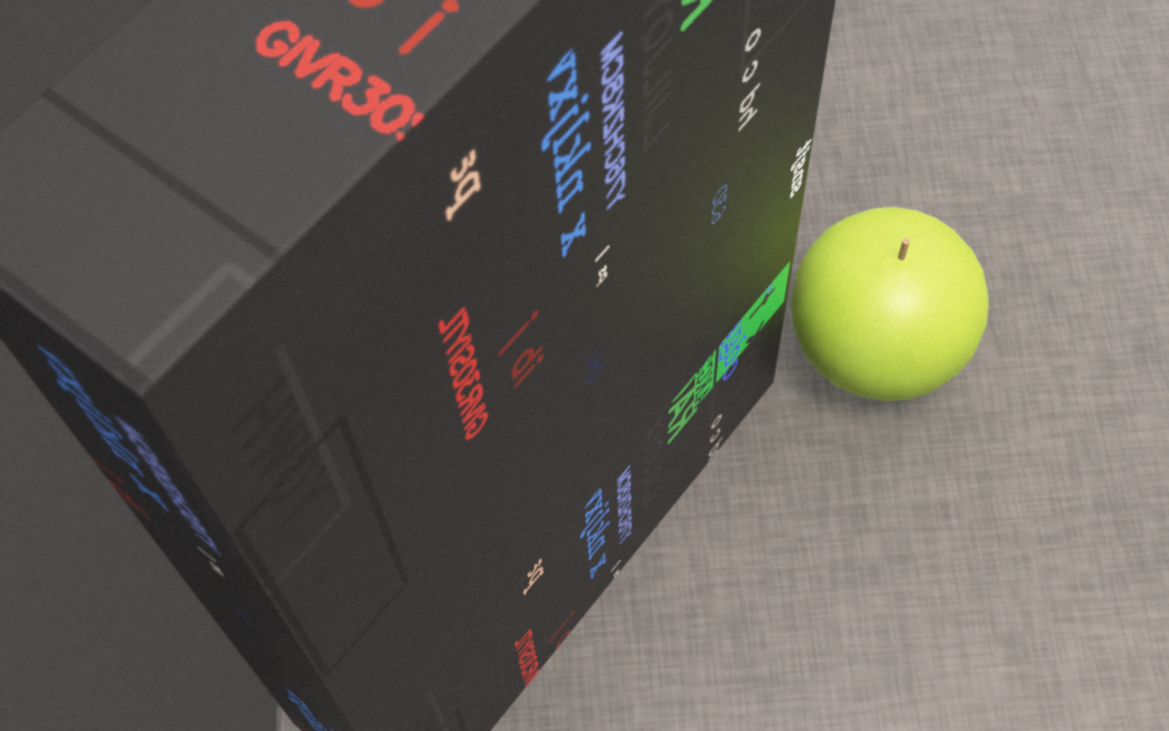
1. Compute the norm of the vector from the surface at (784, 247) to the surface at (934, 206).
Roughly 0.146 metres
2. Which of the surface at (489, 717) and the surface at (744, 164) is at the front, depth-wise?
The surface at (744, 164)
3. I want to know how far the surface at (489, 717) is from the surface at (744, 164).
Roughly 0.202 metres
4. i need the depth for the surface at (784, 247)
Roughly 0.463 metres
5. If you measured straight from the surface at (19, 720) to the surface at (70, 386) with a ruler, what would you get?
Roughly 1.059 metres
